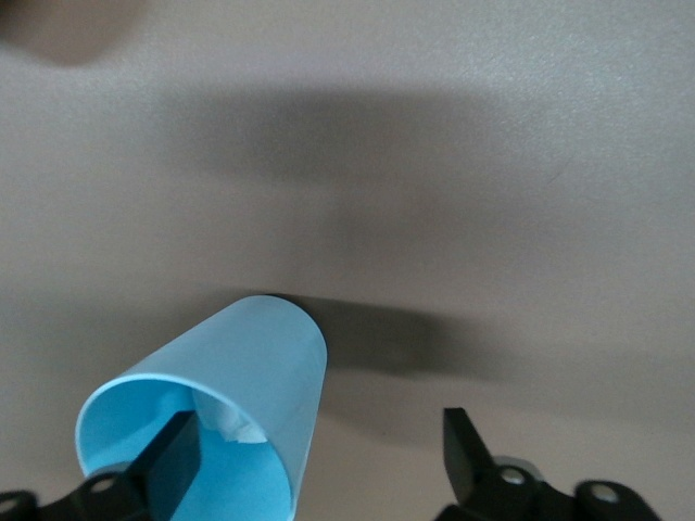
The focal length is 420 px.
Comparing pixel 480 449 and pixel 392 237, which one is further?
pixel 392 237

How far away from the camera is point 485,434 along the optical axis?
0.206 m

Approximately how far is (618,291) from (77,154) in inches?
9.76

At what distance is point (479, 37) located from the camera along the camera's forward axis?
150mm

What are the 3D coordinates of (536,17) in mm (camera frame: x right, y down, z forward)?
(65, -85, 144)

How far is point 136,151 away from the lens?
0.190 meters

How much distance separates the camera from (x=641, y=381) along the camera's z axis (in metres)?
0.182

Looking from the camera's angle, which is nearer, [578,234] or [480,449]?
[480,449]

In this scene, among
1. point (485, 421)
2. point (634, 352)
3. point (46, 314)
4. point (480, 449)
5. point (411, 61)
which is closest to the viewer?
point (480, 449)

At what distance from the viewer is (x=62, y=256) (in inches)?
8.60

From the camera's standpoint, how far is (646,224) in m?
0.160

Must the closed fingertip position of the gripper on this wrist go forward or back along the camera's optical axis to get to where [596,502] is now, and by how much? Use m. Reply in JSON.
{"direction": "back", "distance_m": 0.071}

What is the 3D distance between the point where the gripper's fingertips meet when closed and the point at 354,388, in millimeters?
49

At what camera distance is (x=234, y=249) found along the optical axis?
0.648 ft

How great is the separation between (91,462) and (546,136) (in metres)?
0.201

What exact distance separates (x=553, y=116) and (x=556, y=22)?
3.1 centimetres

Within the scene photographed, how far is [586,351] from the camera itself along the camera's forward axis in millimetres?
182

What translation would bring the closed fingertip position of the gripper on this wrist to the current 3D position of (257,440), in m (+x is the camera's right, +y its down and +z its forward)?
(-0.032, 0.023, 0.030)

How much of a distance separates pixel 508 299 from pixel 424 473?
0.109 m

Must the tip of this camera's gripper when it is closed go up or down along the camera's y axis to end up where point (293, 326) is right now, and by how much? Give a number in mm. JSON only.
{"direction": "up", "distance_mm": 32}

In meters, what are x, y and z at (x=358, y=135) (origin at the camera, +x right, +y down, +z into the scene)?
(0.003, -0.051, 0.170)

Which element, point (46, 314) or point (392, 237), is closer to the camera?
point (392, 237)

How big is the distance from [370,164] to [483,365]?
105mm

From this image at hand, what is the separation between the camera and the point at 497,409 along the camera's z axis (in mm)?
200

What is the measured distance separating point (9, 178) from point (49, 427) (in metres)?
0.161

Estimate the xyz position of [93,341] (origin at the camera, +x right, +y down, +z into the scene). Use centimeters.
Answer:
(-14.4, 4.5, 23.4)

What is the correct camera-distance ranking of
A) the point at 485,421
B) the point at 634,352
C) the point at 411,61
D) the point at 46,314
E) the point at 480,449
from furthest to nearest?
the point at 46,314 > the point at 485,421 > the point at 634,352 > the point at 411,61 > the point at 480,449
